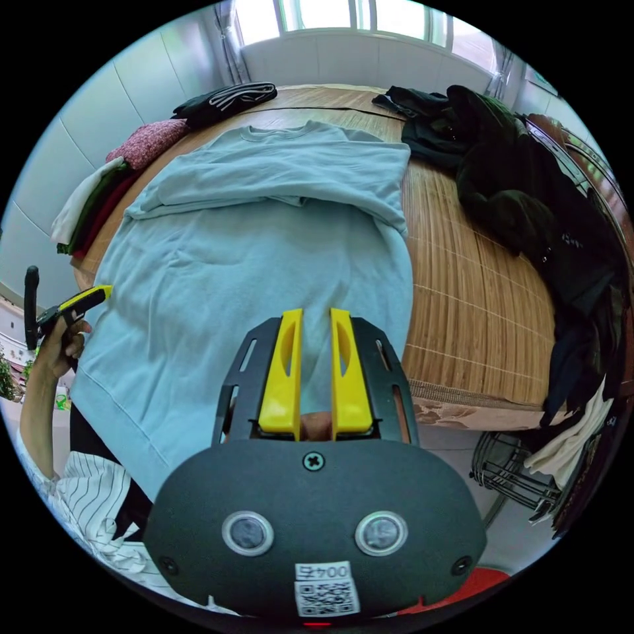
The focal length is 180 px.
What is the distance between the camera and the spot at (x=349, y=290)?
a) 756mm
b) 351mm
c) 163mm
c
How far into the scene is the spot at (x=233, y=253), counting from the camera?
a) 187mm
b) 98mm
a
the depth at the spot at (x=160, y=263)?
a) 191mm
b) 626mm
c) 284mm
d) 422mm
a
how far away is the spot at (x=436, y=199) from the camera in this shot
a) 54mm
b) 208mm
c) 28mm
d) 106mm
b
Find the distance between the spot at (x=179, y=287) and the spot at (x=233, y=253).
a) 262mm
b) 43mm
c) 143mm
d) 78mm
d
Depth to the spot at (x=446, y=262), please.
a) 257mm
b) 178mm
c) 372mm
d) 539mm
b
